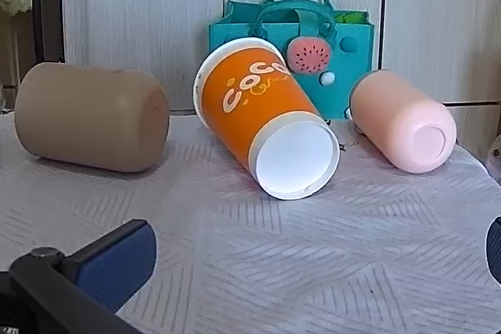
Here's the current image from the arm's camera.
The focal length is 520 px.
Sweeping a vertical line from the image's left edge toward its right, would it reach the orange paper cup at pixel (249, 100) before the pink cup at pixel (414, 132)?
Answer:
yes
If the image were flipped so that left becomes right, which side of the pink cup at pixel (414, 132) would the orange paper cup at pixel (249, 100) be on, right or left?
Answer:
right
